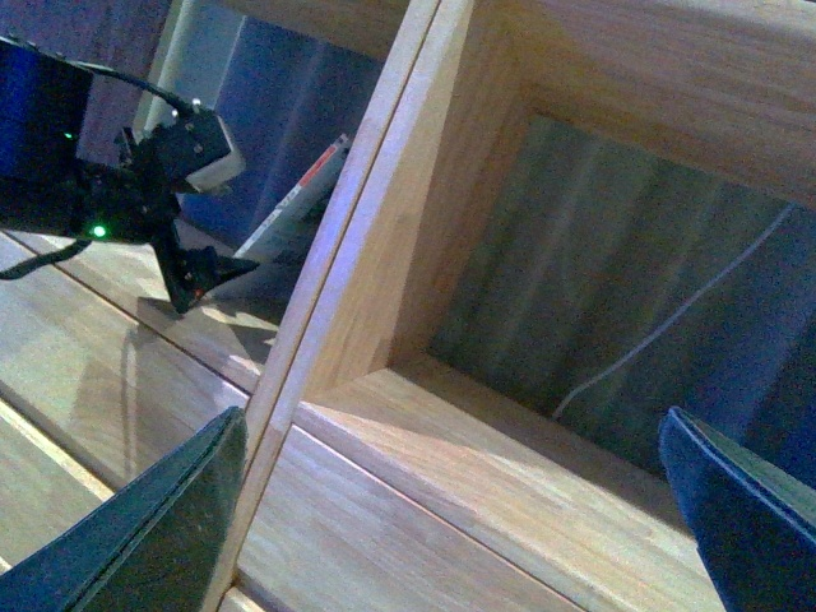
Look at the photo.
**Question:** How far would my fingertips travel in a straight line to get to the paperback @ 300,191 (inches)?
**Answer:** 14.9

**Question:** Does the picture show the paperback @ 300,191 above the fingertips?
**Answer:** yes

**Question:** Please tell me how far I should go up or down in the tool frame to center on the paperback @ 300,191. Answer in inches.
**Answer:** 2.4 down

